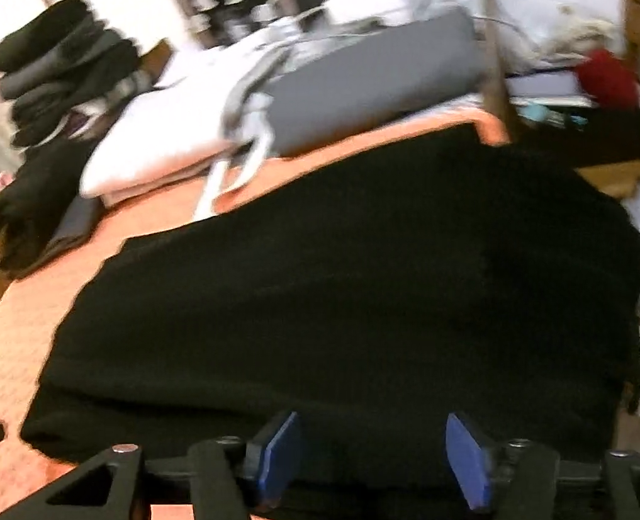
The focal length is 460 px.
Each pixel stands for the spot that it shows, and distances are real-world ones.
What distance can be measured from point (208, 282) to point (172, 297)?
38 millimetres

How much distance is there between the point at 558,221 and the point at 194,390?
0.276m

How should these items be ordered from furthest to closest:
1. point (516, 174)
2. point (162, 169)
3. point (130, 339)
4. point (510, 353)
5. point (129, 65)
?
point (129, 65) → point (162, 169) → point (130, 339) → point (516, 174) → point (510, 353)

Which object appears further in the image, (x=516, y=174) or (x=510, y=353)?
(x=516, y=174)

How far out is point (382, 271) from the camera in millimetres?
297

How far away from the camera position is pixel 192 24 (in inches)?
39.84

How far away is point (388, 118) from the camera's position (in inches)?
19.42

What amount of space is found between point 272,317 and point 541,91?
0.816m

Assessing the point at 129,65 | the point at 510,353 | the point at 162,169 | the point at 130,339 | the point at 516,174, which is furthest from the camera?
the point at 129,65

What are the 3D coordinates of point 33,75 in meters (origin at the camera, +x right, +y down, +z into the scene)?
(-0.497, -0.325, 0.653)

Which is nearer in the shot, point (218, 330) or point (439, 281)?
point (439, 281)

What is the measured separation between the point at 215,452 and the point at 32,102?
0.843m

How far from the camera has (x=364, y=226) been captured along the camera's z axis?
32.7cm

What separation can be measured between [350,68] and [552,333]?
417 millimetres

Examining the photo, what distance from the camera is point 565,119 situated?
744 mm

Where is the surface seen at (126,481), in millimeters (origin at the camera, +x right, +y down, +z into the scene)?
(-36, 39, 72)

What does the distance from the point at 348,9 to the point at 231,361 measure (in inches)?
27.39

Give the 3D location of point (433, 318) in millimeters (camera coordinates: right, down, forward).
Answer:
(66, 34, 267)

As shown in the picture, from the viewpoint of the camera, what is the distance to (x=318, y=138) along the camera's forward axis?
1.670ft

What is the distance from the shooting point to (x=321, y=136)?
1.665 feet

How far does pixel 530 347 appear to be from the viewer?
9.84 inches

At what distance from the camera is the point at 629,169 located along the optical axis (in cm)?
75.7

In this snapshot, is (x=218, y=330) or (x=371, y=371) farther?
(x=218, y=330)
